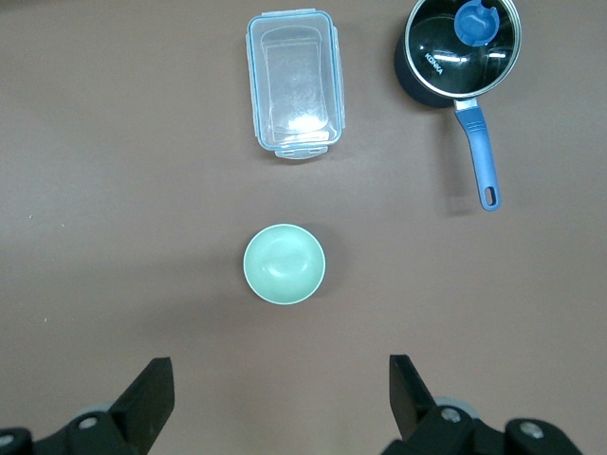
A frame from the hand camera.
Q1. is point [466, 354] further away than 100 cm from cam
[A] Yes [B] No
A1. B

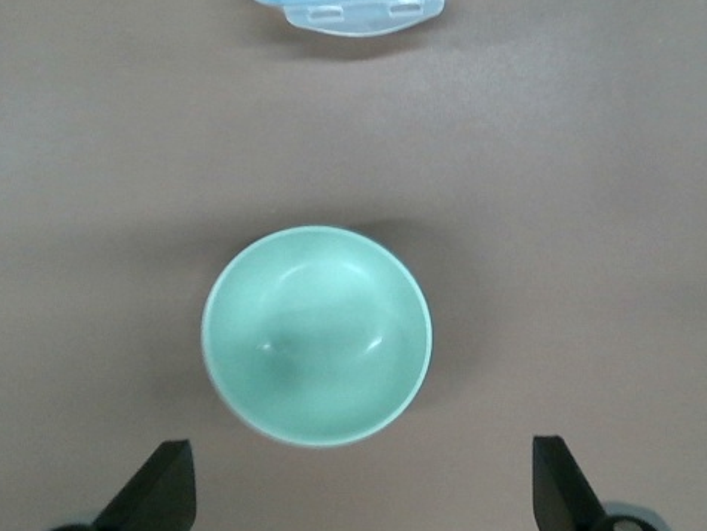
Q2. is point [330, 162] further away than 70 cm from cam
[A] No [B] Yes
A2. A

